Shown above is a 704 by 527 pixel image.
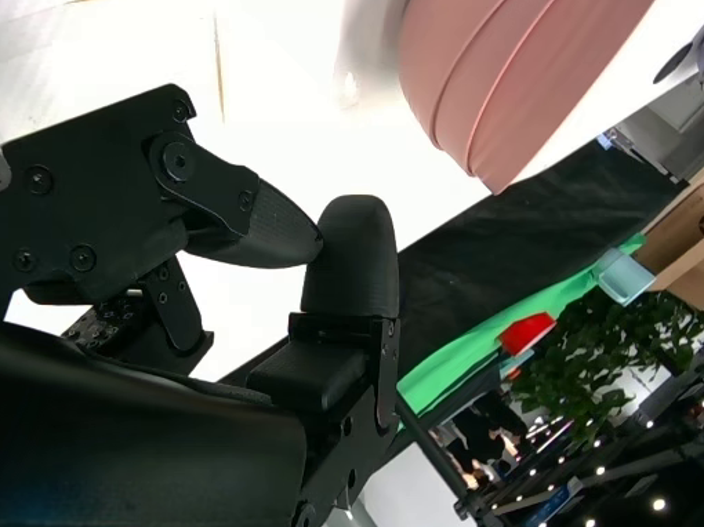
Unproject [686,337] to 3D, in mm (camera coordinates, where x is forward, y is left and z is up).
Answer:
(3664, -2202, -490)

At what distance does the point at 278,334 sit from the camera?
548 millimetres

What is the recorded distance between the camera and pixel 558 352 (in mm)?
3427

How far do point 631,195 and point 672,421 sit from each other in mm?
4432

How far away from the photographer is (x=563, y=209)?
953mm

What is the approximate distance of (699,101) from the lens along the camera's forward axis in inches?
66.38

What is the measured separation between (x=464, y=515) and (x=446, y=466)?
83mm

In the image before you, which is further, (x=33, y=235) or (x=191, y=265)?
(x=191, y=265)

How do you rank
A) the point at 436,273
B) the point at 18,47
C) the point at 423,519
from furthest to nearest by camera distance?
the point at 423,519 → the point at 436,273 → the point at 18,47

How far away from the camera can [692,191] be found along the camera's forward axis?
69.05 inches

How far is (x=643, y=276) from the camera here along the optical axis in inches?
38.29

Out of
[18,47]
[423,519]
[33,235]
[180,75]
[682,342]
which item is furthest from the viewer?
[682,342]

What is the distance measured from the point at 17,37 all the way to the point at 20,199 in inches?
5.54

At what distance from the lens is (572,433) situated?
12.420 feet

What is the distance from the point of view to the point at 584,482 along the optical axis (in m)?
4.501

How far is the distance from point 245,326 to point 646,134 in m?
1.744

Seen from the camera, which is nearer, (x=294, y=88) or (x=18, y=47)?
(x=18, y=47)

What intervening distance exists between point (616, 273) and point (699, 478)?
426.7cm

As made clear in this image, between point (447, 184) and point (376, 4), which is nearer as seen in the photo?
point (376, 4)

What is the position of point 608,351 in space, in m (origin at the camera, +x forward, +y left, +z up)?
(3.546, -1.638, -0.565)

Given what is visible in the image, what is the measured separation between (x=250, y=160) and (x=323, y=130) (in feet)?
0.176

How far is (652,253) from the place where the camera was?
6.194ft

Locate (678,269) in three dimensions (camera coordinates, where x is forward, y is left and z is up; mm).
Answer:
(1828, -1066, -22)
